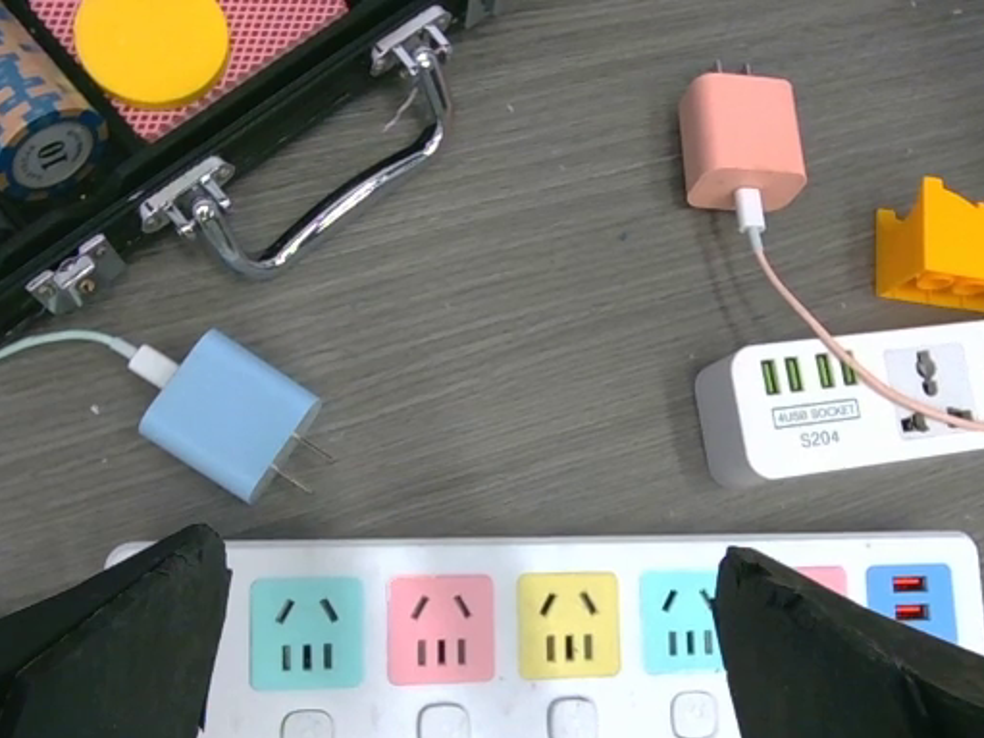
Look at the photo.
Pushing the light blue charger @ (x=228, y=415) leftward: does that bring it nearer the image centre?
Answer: No.
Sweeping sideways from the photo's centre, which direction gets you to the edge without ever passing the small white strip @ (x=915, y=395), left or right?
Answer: Left.
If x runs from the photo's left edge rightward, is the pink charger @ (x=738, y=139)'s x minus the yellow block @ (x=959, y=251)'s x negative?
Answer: Yes.
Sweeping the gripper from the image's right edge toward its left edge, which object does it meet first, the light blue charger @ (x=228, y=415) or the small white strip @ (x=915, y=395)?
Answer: The small white strip.
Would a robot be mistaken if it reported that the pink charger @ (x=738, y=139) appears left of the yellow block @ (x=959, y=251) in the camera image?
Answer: No.
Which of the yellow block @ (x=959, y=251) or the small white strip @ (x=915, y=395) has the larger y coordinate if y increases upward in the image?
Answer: The yellow block.
